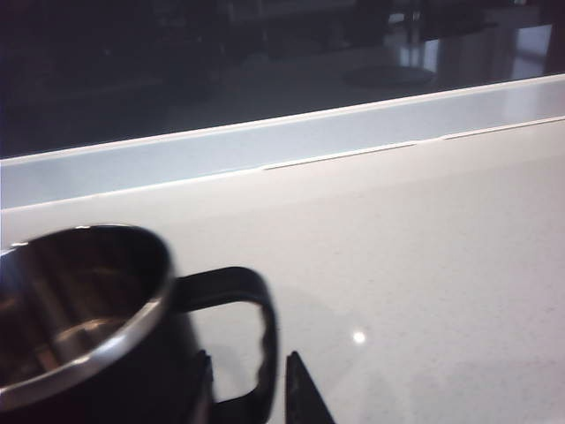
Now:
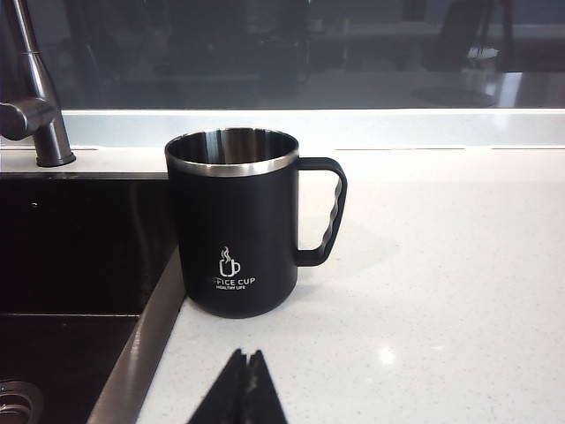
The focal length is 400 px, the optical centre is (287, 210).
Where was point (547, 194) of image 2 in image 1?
[527, 197]
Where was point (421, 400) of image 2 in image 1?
out of view
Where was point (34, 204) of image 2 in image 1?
out of view
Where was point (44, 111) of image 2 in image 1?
out of view
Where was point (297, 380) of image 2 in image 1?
out of view
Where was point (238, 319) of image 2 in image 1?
out of view
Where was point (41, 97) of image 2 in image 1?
out of view
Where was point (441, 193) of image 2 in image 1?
[404, 218]
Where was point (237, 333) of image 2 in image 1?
out of view
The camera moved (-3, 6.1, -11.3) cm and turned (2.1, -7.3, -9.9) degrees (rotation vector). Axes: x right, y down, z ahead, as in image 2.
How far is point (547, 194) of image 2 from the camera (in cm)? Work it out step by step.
In image 1: (527, 197)
Lens distortion: small
With the camera's turn undone = (527, 197) rotated by (-2.1, 7.3, 9.9) degrees = (600, 261)
Shift in y = 261 − 194 = 67 px
Pixels from centre = 261 − 210 = 51 px
Depth = (focal length × move down − pixels from centre × move ahead) / shift = (400 × 6.1 − 51 × (-11.3)) / 67 = (2440 − (-576.3)) / 67 = 3016.3 / 67 = 45.0 cm
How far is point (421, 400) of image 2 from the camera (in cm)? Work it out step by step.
In image 1: out of view, so can't triangulate
Depth by eye ≈ 21.1 cm
